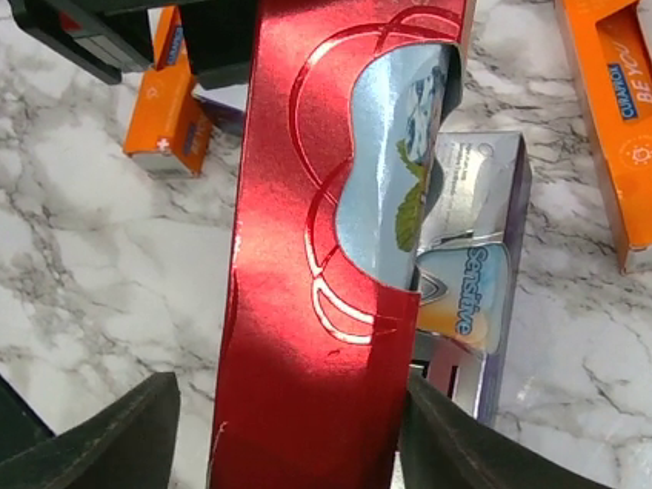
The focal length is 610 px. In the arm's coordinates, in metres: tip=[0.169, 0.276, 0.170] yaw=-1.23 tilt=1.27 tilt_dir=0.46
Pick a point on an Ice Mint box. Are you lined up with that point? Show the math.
Ice Mint box: at (469, 242)
Going straight down, the gripper lands at: (284, 387)
Gap right in the picture ≈ 0.040 m
Gap up in the picture ≈ 0.087 m
Picture right, in the arm's axes = (cos(yaw), sin(yaw)) = (cos(-1.23), sin(-1.23)) = (0.334, -0.942)
Picture up, in the arm's axes = (-sin(yaw), cos(yaw)) = (0.942, 0.334)
Move = gap right * picture right + gap up * picture up = 0.040 * (0.334, -0.942) + 0.087 * (0.942, 0.334) = (0.095, -0.009) m
Goal = tip + move = (0.169, 0.276) + (0.095, -0.009) = (0.264, 0.267) m
Distance to move = sqrt(0.095^2 + (-0.009)^2) = 0.095 m
Lined up (within 0.02 m)? 0.095 >= 0.02, so no
